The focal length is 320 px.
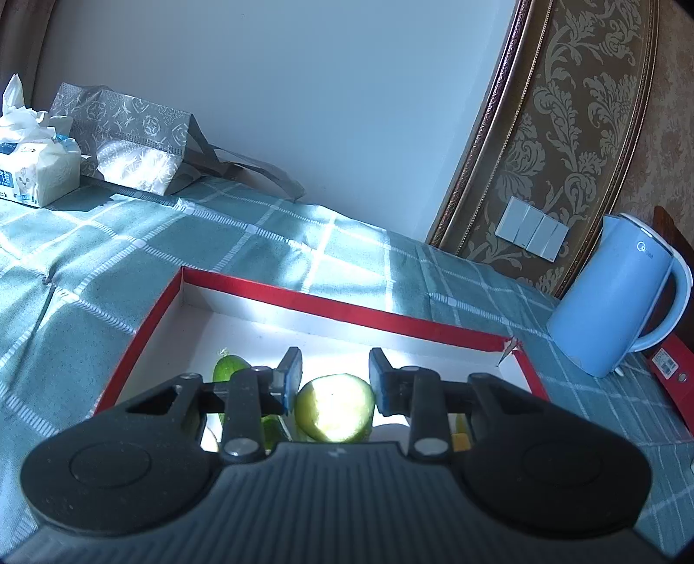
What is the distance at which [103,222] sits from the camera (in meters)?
0.294

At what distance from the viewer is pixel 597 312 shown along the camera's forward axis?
0.351 metres

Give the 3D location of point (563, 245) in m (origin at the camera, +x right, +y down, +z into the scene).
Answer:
(0.512, -0.069, 0.599)

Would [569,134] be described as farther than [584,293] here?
Yes

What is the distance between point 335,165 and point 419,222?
0.205 metres

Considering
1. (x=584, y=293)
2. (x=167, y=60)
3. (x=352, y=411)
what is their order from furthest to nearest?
1. (x=167, y=60)
2. (x=584, y=293)
3. (x=352, y=411)

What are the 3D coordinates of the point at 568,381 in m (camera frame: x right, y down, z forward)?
(0.301, 0.138, 0.325)

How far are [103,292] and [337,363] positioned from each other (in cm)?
20.1

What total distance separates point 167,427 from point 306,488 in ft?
0.120

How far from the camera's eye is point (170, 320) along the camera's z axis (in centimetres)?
21.0

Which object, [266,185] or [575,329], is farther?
[266,185]

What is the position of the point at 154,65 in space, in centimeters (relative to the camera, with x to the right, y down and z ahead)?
(-43.2, -49.8, 55.3)

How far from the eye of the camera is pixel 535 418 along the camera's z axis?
0.063 meters

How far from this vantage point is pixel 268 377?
0.325 feet

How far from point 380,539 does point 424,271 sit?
0.440 meters

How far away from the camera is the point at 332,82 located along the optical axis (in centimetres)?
55.5

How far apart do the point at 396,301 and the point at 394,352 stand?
0.096 meters

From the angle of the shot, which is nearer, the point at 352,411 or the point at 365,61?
the point at 352,411

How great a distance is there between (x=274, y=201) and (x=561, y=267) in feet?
2.110

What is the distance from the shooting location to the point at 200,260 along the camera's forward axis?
30.4cm

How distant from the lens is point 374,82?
21.33 inches

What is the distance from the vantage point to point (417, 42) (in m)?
0.490

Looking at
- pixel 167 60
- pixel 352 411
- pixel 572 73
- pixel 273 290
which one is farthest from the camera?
pixel 167 60
